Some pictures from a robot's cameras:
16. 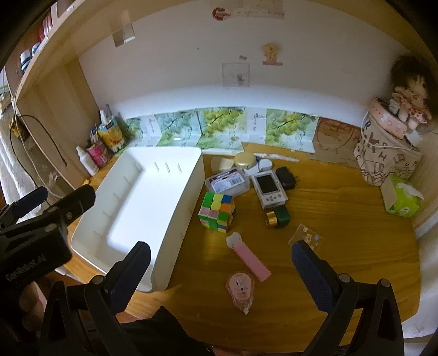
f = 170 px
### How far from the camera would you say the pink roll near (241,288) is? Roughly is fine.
25 centimetres

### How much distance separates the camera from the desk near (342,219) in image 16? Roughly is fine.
31 centimetres

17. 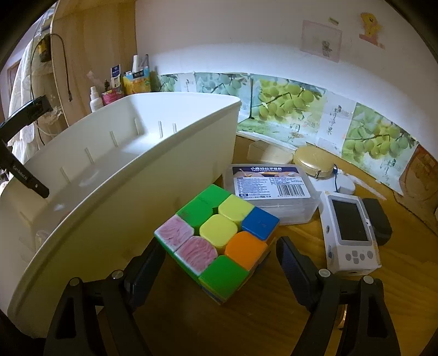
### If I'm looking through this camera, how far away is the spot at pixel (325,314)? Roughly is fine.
4 centimetres

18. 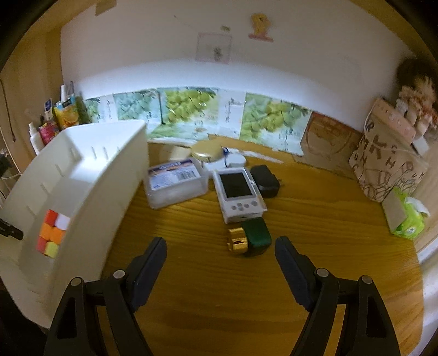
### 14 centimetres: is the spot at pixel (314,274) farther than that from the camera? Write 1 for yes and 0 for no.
0

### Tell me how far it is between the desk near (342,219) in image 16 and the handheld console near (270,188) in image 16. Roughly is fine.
19 centimetres

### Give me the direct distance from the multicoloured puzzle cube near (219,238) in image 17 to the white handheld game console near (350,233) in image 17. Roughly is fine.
12 centimetres

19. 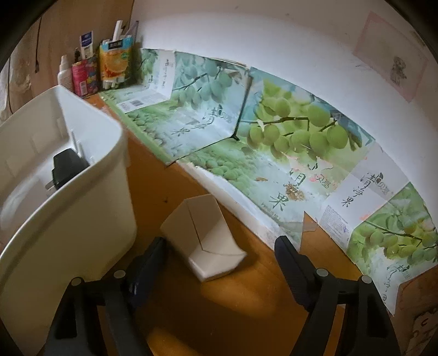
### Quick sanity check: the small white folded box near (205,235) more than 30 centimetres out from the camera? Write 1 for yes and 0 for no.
0

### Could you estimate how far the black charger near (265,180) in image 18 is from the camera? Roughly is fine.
25 centimetres

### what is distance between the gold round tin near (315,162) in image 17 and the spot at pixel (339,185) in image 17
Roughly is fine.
4 centimetres

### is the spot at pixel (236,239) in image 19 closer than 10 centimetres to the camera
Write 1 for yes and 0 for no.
0

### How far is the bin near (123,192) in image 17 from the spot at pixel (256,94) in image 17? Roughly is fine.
33 centimetres

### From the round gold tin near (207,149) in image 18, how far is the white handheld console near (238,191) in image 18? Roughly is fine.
10 centimetres

